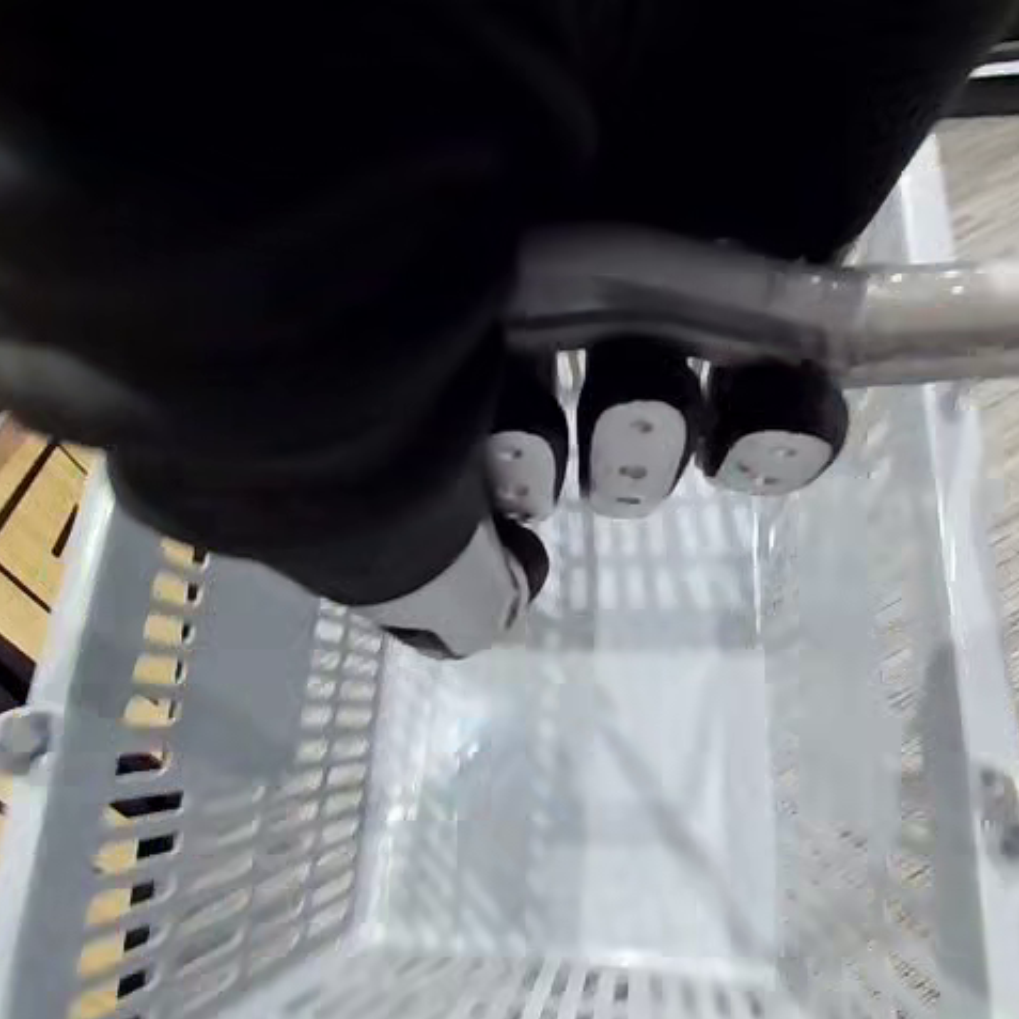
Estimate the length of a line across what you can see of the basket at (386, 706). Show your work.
Real size ≈ 22.4 cm
Endpoints: (30, 706), (1009, 706)
Size in pixels = 1009 − 30 = 979 px
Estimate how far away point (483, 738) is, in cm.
33.8
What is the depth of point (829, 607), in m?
0.23
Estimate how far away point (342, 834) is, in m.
0.31
